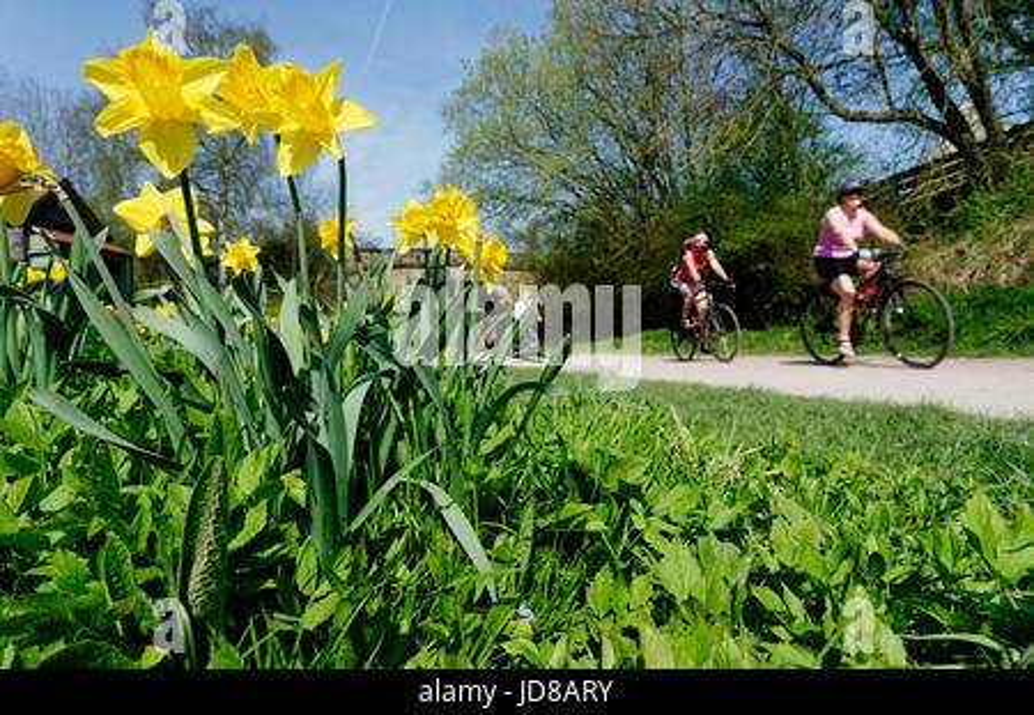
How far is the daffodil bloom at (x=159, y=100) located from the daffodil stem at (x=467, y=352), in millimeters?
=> 293 millimeters
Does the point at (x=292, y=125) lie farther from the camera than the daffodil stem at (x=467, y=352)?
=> no
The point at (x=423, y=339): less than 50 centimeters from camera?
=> no
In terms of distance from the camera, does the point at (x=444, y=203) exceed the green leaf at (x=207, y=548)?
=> yes
